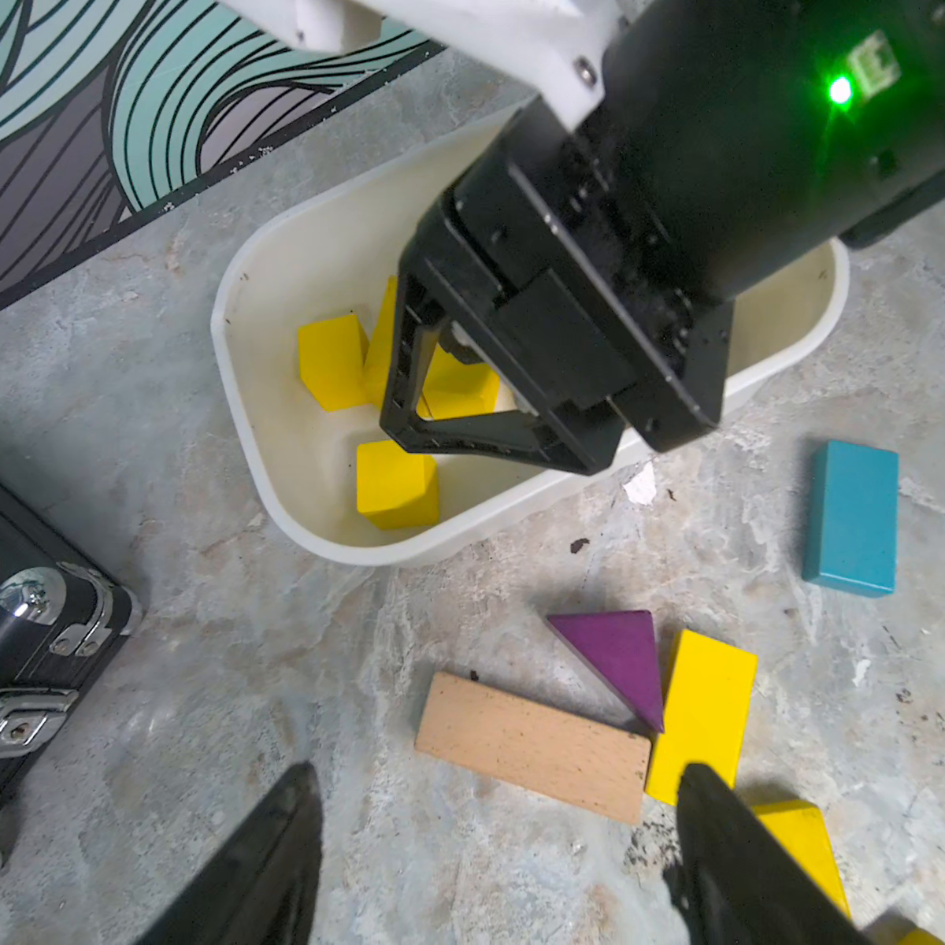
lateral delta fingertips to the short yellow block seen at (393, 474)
0.045 meters left to line up with the short yellow block seen at (393, 474).
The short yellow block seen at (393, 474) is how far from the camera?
0.229 meters.
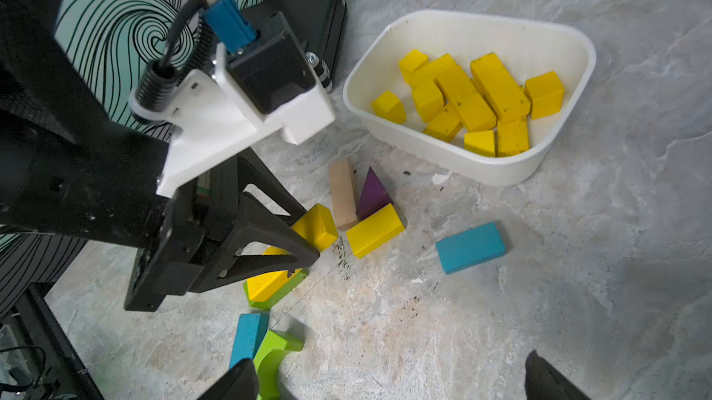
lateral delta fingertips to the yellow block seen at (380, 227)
0.005 meters left to line up with the yellow block seen at (380, 227).
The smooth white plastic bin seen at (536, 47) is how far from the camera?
0.308 meters.
